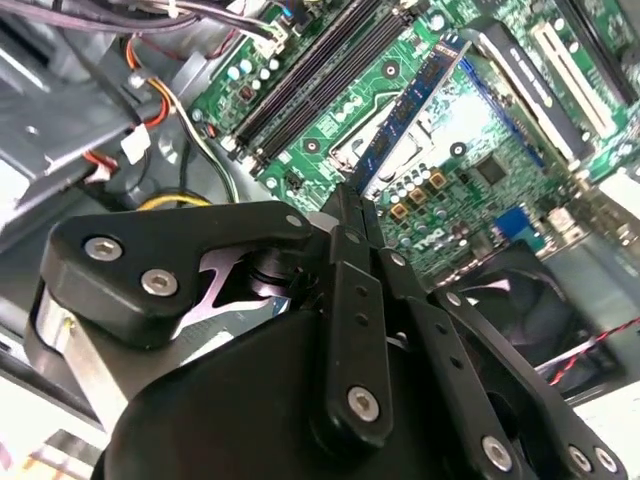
Input: Farther one, point (219, 363) or point (459, 209)?
Output: Point (459, 209) is farther.
Input: point (174, 262) further from lens than point (210, 34)
Answer yes or no.
Output: no
Input: Work out how far point (534, 391) is from the camera's viewpoint. A rough figure will do.
Output: Its depth is about 10 cm.
Input: Estimate the real-world distance between point (174, 262) and point (534, 391). A rough figure will do.
Output: Straight line: 9 cm.
Input: depth check: point (490, 115) vs point (414, 434), which is farther
Output: Point (490, 115), it's more distant.
